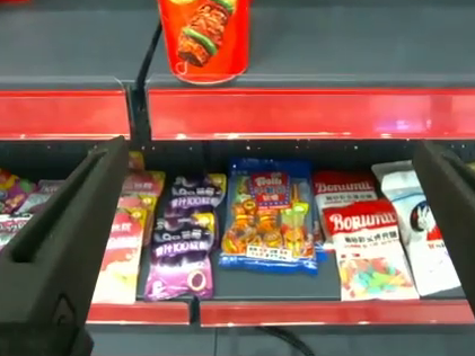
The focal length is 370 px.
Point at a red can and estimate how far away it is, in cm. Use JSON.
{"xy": [201, 15], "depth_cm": 24.8}
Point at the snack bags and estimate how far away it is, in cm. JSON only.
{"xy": [269, 217], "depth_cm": 65.3}
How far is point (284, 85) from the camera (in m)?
0.28
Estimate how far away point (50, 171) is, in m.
0.79
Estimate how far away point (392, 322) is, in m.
0.60
